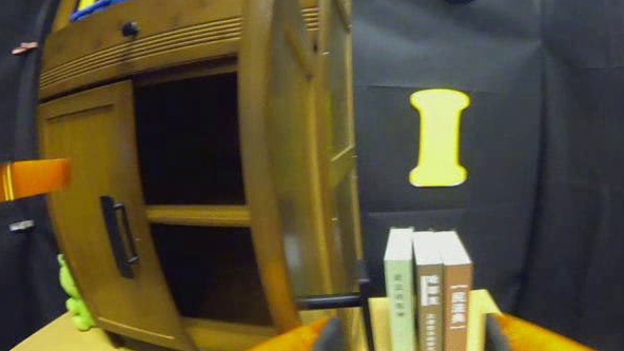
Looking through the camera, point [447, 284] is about 17.5 inches away.
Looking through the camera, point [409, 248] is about 20.6 inches away.
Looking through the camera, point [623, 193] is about 22.6 inches away.
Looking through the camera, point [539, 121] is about 34.0 inches away.
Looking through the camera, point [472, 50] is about 33.5 inches away.
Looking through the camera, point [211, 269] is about 33.5 inches away.
